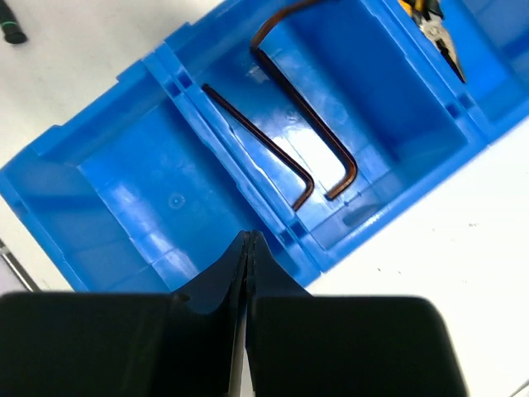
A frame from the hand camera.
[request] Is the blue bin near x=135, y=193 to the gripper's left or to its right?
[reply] left
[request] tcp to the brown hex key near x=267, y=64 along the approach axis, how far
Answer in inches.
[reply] 9.5 inches
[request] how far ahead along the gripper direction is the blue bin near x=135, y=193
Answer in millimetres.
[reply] 142 millimetres
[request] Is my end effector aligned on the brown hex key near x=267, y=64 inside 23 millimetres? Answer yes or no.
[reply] no
